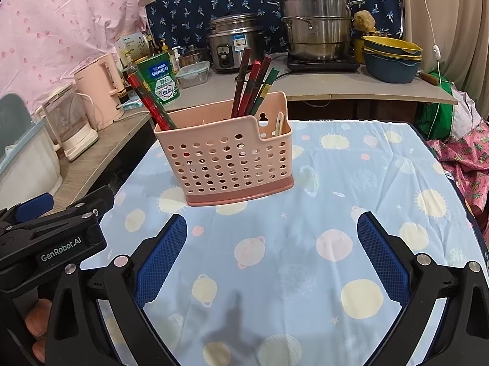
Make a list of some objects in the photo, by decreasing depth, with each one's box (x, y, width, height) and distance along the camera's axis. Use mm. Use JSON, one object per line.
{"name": "clear plastic container", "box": [176, 61, 34, 28], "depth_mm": 777}
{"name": "blue plastic basin", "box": [364, 53, 57, 30], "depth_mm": 612}
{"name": "yellow plastic basin", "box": [363, 36, 59, 20], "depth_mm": 539}
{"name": "pink plastic basket", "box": [154, 92, 140, 114], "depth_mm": 284}
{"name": "chopsticks", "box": [127, 73, 50, 58], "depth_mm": 263}
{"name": "chopsticks", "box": [231, 48, 48, 70], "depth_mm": 235}

